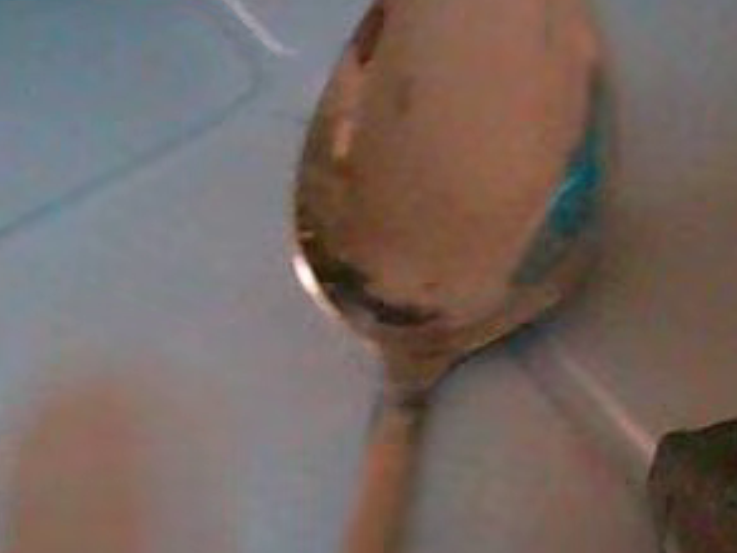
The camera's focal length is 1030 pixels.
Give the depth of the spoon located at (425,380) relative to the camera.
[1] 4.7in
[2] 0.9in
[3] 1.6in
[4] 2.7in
[1]
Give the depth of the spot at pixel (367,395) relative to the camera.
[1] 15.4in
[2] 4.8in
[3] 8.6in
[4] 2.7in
[2]
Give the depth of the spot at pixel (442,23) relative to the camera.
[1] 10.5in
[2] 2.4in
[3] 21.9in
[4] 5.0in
[4]
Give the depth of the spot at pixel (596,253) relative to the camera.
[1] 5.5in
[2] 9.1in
[1]
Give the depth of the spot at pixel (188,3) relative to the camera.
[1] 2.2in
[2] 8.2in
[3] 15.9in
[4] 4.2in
[2]
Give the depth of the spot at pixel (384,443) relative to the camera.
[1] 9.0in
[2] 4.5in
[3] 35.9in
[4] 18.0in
[2]
